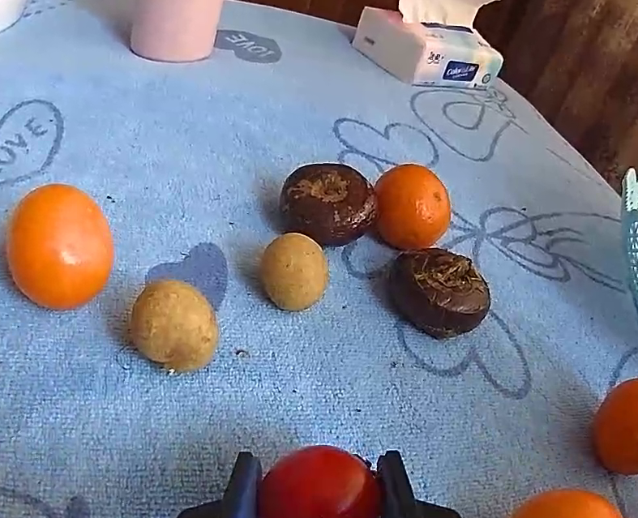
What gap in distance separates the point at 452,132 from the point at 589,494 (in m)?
0.292

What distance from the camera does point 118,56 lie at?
310 millimetres

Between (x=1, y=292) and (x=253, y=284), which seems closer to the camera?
(x=1, y=292)

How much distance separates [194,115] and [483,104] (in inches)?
11.82

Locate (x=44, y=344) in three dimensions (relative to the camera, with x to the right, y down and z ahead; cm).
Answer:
(-8.6, 2.4, 13.7)

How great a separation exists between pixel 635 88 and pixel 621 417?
0.949m

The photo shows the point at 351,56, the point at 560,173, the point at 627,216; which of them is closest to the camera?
the point at 627,216

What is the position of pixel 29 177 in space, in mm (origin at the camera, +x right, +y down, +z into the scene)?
(-127, -40, 193)

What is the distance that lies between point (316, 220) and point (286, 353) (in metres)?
0.060

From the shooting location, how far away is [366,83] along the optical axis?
0.387 metres

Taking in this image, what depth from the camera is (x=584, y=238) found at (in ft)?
1.029

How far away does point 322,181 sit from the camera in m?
0.211

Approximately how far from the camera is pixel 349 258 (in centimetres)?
21.4

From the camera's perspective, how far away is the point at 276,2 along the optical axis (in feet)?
3.926

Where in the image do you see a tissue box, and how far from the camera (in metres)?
(430, 48), 0.405 metres

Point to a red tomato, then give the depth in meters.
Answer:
(322, 503), 0.098 meters

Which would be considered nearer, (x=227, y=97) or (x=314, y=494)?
(x=314, y=494)

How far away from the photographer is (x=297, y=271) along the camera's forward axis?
0.561 feet

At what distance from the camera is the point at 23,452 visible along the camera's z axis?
11.0cm
